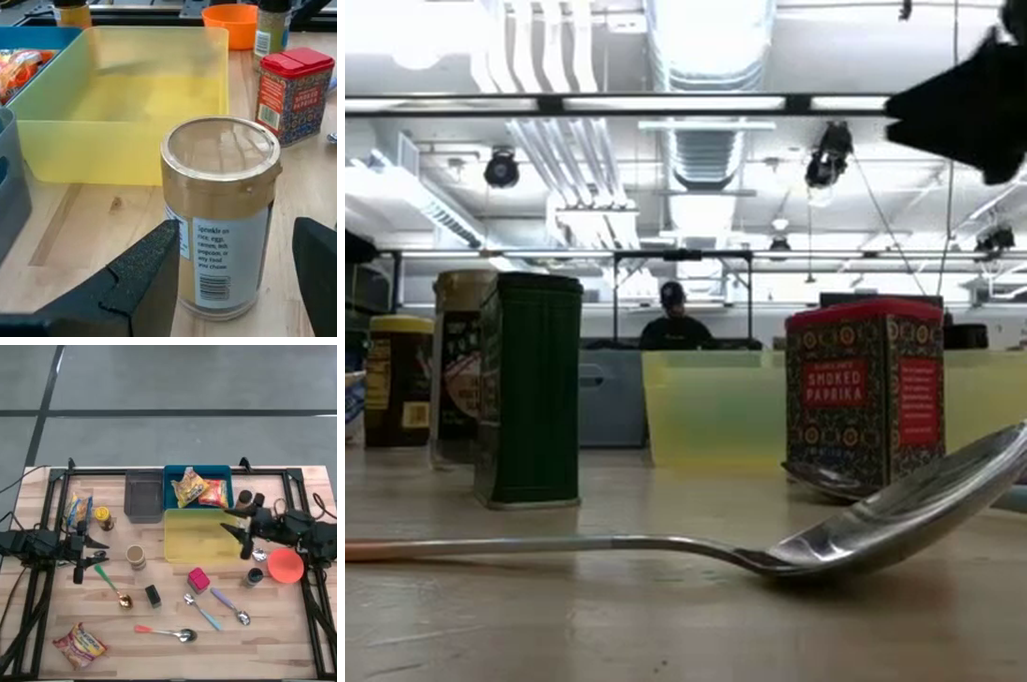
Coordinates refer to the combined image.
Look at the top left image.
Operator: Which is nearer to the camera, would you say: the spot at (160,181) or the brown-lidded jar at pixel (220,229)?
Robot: brown-lidded jar at pixel (220,229)
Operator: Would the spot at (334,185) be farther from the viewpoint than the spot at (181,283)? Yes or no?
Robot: yes
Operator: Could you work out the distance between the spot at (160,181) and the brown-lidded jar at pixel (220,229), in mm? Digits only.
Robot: 158
